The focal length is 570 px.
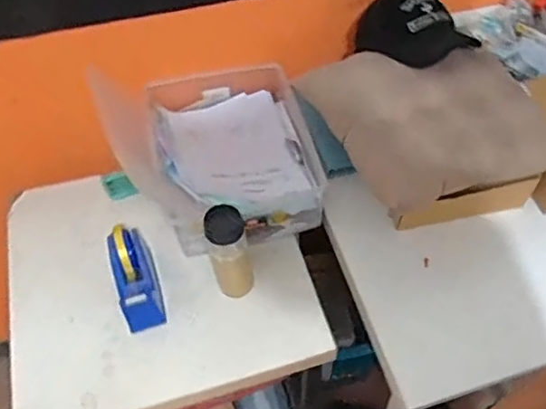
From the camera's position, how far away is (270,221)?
100.3 cm

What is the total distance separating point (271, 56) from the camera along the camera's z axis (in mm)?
1316

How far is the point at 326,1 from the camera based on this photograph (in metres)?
1.17

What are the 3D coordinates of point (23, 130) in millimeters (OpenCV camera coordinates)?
(-575, -168, 1420)

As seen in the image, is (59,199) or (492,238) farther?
(59,199)

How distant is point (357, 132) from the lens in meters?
0.90

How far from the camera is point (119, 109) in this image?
3.229 ft

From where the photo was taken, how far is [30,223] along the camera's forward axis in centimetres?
103.1

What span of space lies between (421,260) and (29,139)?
3.214 feet

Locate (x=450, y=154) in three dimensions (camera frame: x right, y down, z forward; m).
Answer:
(0.283, -0.080, 0.883)

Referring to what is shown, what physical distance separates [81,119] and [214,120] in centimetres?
39.4

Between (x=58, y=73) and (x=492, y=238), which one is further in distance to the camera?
(x=58, y=73)

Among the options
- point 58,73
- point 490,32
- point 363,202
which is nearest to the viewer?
point 363,202

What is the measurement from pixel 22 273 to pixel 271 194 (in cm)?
43.0

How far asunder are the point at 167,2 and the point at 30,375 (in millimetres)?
706

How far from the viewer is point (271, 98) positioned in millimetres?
1204

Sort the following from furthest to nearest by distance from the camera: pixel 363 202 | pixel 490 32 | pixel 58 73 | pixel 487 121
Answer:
1. pixel 58 73
2. pixel 490 32
3. pixel 363 202
4. pixel 487 121

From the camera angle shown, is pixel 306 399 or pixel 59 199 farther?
pixel 306 399

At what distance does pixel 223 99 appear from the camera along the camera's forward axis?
1199mm

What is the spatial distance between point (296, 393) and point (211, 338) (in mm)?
631

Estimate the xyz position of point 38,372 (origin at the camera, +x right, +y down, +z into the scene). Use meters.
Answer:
(-0.363, 0.264, 0.916)

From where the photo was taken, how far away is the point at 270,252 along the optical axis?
99.8cm

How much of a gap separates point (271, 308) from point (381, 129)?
0.36 m
